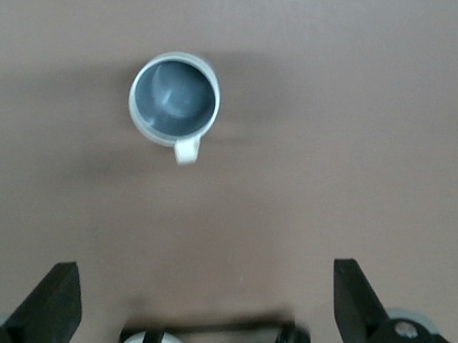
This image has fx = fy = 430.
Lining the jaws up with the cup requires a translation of 0.05 m to the left and 0.03 m up.
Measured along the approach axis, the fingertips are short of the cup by 0.33 m.
